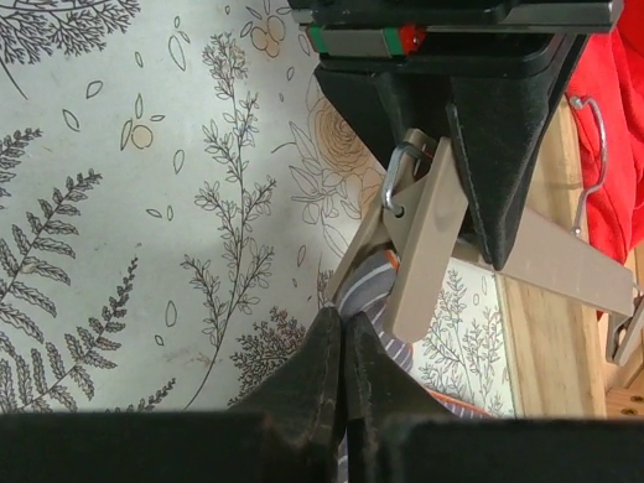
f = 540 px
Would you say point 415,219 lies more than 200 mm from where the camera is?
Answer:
No.
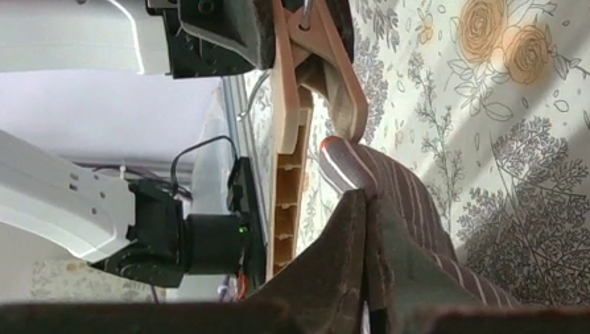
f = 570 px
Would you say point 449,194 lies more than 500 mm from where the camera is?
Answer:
No.
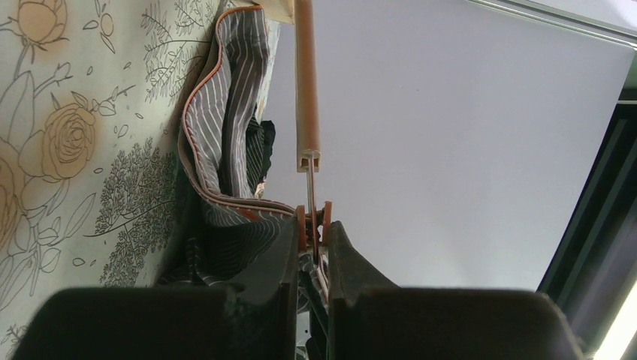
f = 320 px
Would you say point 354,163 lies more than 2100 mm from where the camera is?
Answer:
No.
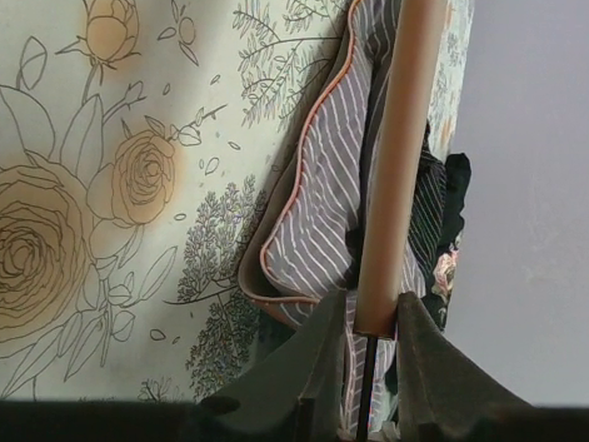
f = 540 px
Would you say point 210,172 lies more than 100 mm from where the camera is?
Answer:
Yes.
